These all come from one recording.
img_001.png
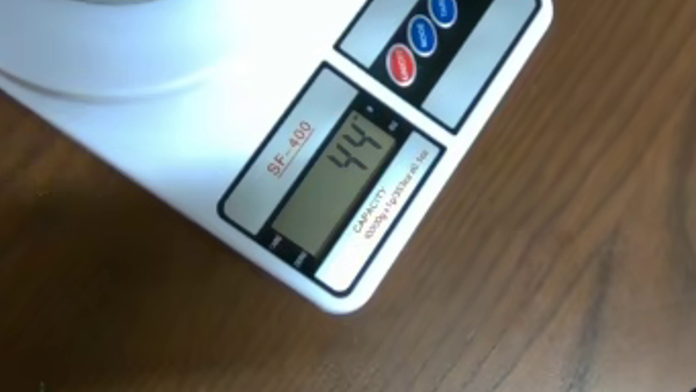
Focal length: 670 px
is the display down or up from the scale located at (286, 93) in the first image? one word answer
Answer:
down
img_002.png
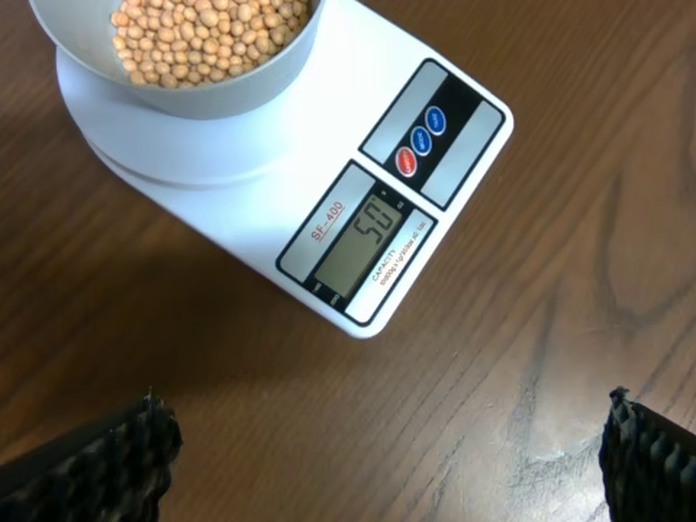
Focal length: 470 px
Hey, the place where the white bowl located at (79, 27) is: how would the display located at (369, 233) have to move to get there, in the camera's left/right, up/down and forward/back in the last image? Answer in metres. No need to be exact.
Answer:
left 0.11 / up 0.08 / back 0.05
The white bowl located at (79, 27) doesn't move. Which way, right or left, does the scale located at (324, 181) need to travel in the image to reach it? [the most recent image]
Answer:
left
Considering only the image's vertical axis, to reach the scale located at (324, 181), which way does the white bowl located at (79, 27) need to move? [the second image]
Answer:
down
